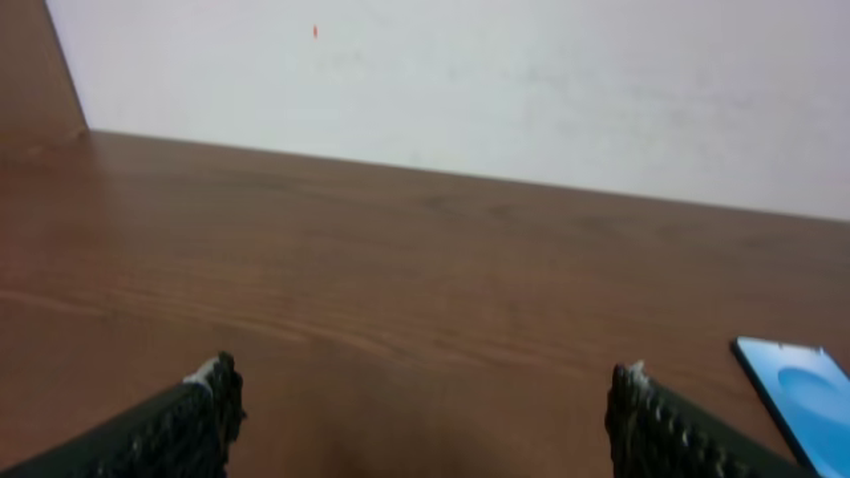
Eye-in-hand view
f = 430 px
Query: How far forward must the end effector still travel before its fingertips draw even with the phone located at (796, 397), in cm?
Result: about 15.7 cm
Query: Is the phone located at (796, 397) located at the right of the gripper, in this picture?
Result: yes
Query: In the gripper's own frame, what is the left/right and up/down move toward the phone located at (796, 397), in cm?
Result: right 26.5 cm; down 16.6 cm
